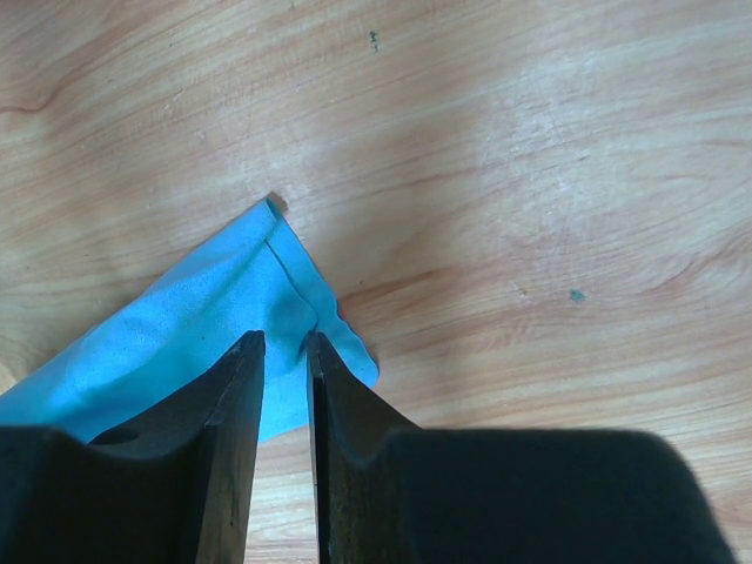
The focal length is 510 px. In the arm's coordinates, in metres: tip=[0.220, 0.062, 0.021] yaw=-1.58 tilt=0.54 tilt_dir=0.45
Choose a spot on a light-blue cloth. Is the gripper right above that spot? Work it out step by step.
Light-blue cloth: pixel (248, 284)
Going straight down, the gripper lands at: (287, 340)
Error right in the image ~ -0.011 m
Error up in the image ~ 0.018 m
Image right, in the arm's axes = (cos(yaw), sin(yaw)) = (cos(-1.58), sin(-1.58)) = (-0.009, -1.000)
Image up, in the arm's axes = (-sin(yaw), cos(yaw)) = (1.000, -0.009)
Move = error right * image right + error up * image up = -0.011 * (-0.009, -1.000) + 0.018 * (1.000, -0.009) = (0.018, 0.011) m
Goal = tip + move = (0.220, 0.062) + (0.018, 0.011) = (0.238, 0.073) m
Length of the move = sqrt(0.018**2 + 0.011**2) = 0.021 m
Lined up (within 0.02 m)? 0.021 >= 0.02, so no
